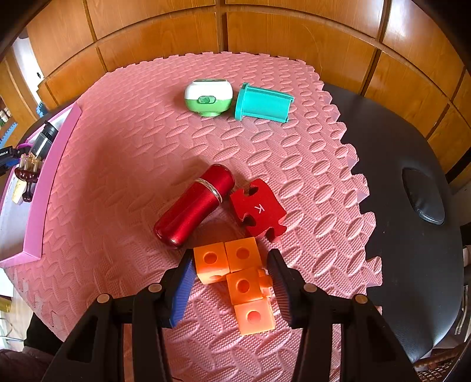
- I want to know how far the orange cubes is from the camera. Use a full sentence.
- The image puts the orange cubes at a depth of 100 mm.
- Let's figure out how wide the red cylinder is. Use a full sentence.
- From the image, the width of the red cylinder is estimated at 23 mm.
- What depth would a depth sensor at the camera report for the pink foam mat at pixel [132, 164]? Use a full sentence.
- The range from the camera to the pink foam mat is 168 mm.
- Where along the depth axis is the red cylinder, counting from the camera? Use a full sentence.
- From where the picture was taken, the red cylinder is about 119 mm away.
